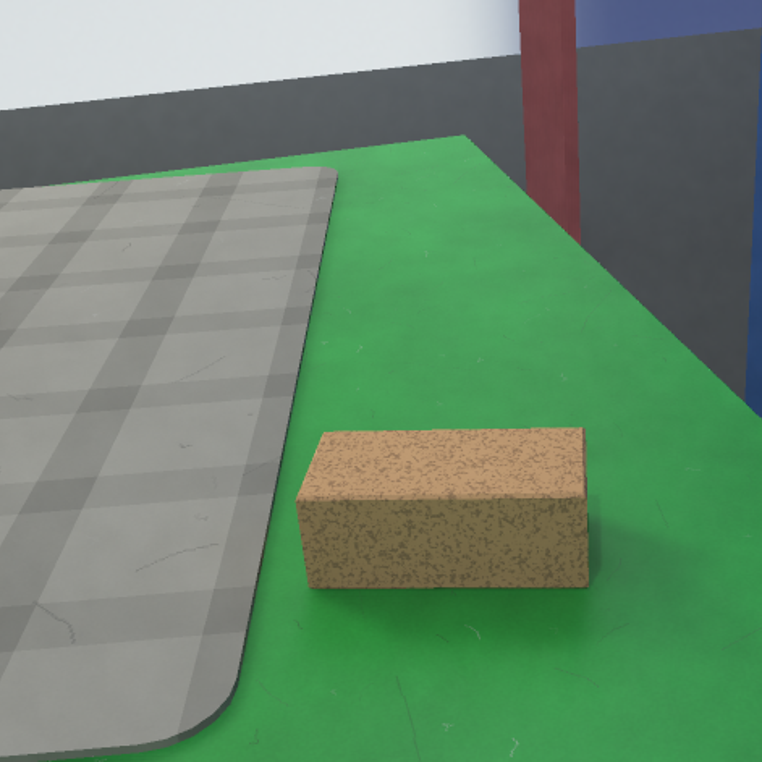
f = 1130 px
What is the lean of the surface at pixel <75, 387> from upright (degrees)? 90
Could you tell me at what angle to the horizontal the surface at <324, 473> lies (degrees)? 0
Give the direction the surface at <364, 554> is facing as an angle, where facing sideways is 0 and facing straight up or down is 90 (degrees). 0
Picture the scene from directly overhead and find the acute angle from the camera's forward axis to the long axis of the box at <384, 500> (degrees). 78
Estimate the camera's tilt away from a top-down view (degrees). 64
